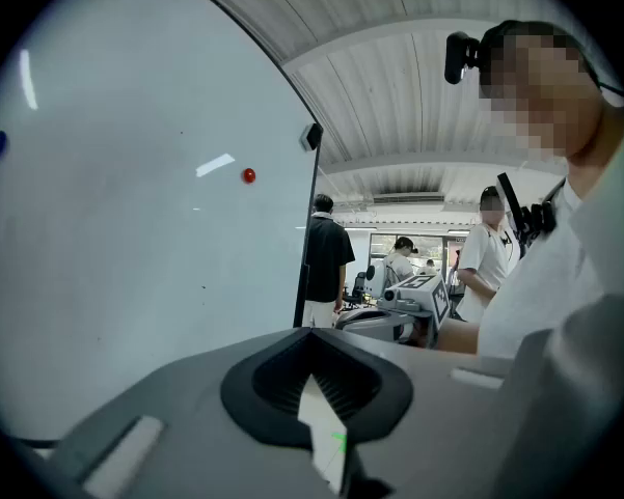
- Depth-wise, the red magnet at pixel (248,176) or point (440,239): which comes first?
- The red magnet at pixel (248,176)
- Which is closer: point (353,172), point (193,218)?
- Point (193,218)
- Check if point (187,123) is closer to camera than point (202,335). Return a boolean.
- True
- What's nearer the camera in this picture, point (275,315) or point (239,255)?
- Point (239,255)
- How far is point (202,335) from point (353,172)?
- 2.741 meters
